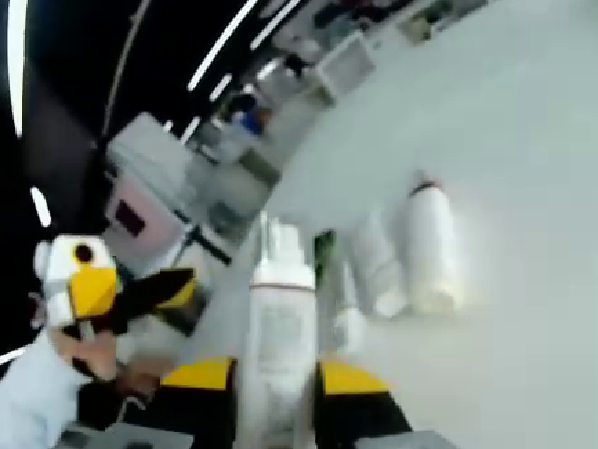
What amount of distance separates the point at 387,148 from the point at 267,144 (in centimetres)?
269.8

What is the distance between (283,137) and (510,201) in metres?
2.88

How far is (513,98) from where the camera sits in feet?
0.96

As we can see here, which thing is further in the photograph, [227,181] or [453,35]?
[227,181]

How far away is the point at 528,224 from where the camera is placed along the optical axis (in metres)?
0.19

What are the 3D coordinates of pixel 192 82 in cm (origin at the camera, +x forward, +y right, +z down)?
(414.5, -169.2, -232.8)

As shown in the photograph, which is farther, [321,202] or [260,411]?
[321,202]

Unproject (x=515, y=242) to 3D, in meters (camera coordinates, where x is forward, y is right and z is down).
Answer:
(0.194, 0.180, 0.015)

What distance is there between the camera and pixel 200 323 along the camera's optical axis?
0.61 metres

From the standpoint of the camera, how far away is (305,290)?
11.6 centimetres

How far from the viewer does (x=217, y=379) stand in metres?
0.09

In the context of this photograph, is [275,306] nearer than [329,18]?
Yes

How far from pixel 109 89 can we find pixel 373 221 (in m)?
4.01

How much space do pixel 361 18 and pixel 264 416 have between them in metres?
4.78

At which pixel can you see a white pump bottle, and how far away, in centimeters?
(281, 358), 9.8 centimeters

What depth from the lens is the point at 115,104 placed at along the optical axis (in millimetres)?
3329

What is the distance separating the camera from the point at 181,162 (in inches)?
166.41

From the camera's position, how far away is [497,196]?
9.40 inches
